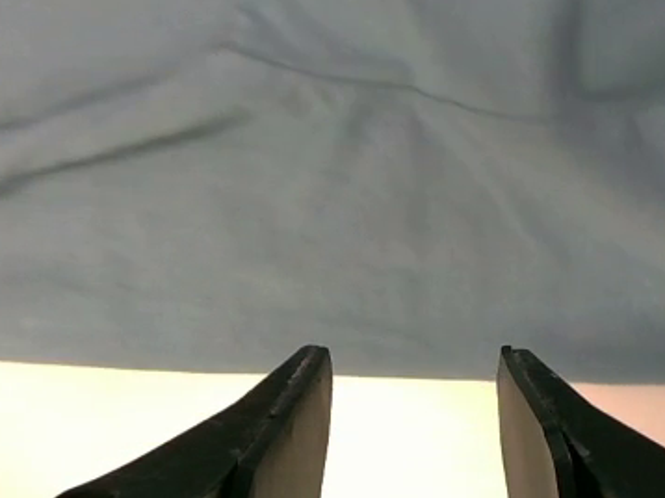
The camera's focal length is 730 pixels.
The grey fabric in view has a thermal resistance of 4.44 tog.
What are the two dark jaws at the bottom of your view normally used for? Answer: They are gripper fingers, used for grasping and holding things.
Are the camera and the wrinkled cloth seen at [418, 97] separated by more than 0.2 meters? Answer: yes
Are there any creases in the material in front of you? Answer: Yes, several creases.
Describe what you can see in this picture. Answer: A wrinkled grey cloth fills the upper part of the view, with a bright pale surface below it and two dark gripper fingers reaching in from the bottom.
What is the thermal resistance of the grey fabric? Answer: The grey fabric has a thermal resistance of 4.44 tog.
What is the true 3D distance from pixel [23, 205] to the wrinkled cloth seen at [418, 97] in meters? A rough figure will do. Answer: approx 0.17 meters
